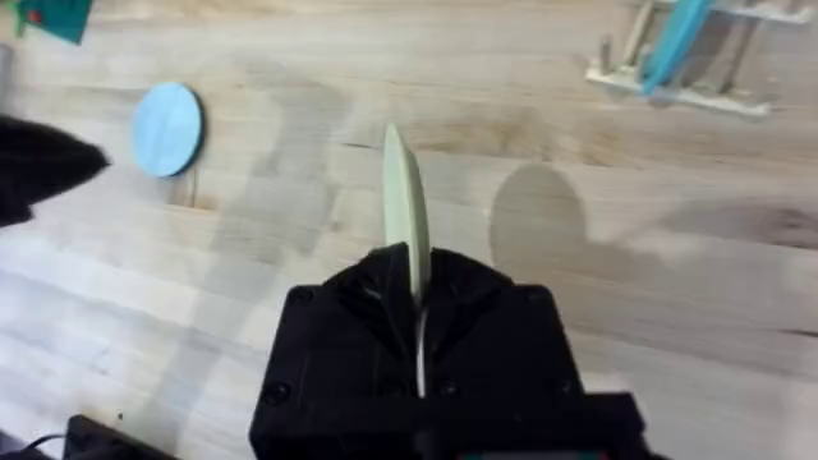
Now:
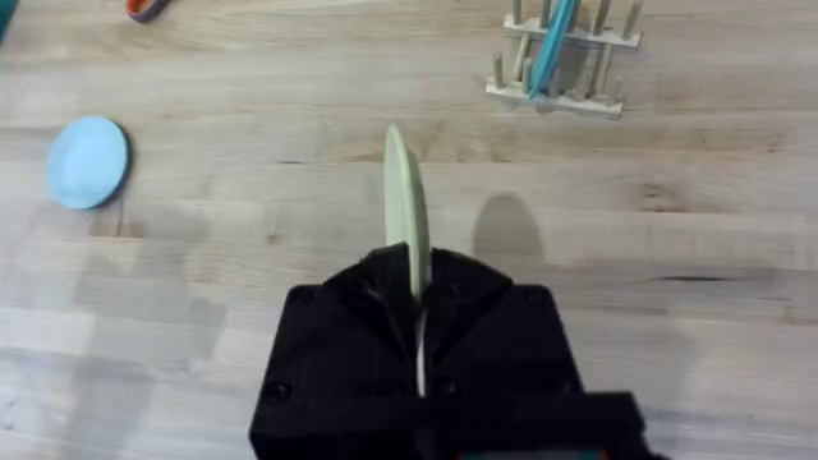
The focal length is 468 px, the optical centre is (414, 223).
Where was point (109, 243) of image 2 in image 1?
[183, 213]
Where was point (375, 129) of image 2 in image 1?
[448, 114]
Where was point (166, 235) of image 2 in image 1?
[234, 211]
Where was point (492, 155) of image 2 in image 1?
[585, 155]
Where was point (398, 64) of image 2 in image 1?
[482, 37]
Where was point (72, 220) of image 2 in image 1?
[152, 186]
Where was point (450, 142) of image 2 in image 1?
[535, 136]
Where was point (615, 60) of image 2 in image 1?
[770, 41]
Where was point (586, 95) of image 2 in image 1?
[720, 89]
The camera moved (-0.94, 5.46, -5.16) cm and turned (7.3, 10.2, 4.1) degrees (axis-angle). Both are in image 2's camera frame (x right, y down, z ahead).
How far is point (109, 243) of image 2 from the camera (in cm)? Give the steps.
In image 1: (183, 213)
Lens distortion: small
With the camera's turn undone = (183, 213) rotated by (-7.3, -10.2, -4.1) degrees = (68, 297)
Parallax in y = 297 - 243 = 54 px
Pixels from centre = 297 - 223 = 74 px
Depth = (focal length · move down - pixels from centre · move ahead) / parallax = (468 · 5.46 - 74 · (-5.16)) / 54 = (2555.28 - (-381.84)) / 54 = 2937.12 / 54 = 54.4 cm
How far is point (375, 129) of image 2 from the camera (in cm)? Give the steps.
In image 1: (448, 114)
Lens distortion: small
With the camera's turn undone = (448, 114) rotated by (-7.3, -10.2, -4.1) degrees = (359, 176)
Parallax in y = 176 - 129 = 47 px
Pixels from centre = 176 - 223 = -47 px
Depth = (focal length · move down - pixels from centre · move ahead) / parallax = (468 · 5.46 - (-47) · (-5.16)) / 47 = (2555.28 - 242.52) / 47 = 2312.76 / 47 = 49.2 cm
